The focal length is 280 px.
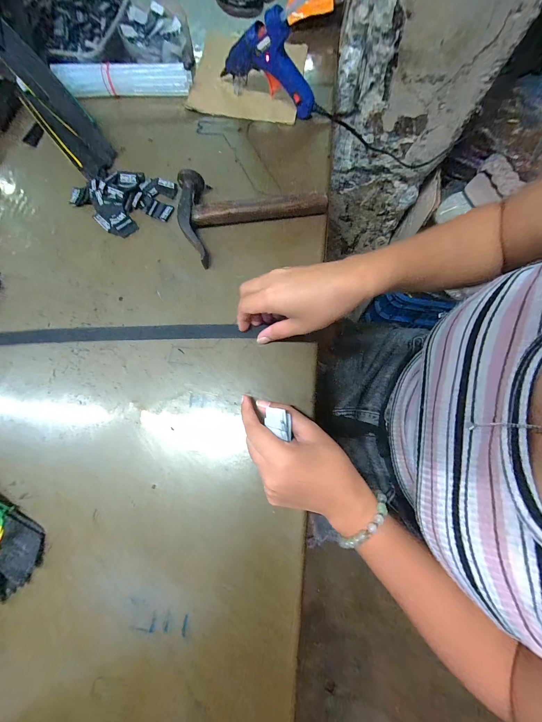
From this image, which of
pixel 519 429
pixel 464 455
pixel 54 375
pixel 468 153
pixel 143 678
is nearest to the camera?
pixel 519 429

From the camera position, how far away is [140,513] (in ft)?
0.901

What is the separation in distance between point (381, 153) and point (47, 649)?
77.8cm

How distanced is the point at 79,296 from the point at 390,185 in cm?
57.8

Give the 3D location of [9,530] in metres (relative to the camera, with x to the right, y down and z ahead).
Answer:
(-0.251, 0.163, 0.265)

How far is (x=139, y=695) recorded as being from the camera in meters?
0.239

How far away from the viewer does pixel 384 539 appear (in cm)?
24.3

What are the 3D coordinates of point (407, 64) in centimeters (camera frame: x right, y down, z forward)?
(18.1, -39.2, 36.5)

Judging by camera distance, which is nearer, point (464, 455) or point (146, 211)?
point (464, 455)

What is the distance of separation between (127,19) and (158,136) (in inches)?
7.43

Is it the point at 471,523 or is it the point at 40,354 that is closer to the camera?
the point at 471,523

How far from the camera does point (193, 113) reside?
405 mm

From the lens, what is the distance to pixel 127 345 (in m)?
0.319

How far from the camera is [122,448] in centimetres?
29.1

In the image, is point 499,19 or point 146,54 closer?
point 499,19

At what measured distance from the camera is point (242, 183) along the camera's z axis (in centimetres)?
37.0

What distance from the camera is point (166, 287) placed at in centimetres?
33.7

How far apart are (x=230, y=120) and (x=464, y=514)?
1.747 feet

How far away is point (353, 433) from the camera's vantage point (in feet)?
1.358

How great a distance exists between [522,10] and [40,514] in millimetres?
749

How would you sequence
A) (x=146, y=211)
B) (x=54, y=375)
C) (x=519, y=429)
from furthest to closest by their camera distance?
(x=146, y=211) → (x=54, y=375) → (x=519, y=429)

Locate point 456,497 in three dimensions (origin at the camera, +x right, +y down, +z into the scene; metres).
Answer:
(0.128, 0.094, 0.191)

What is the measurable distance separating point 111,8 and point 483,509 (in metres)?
0.755
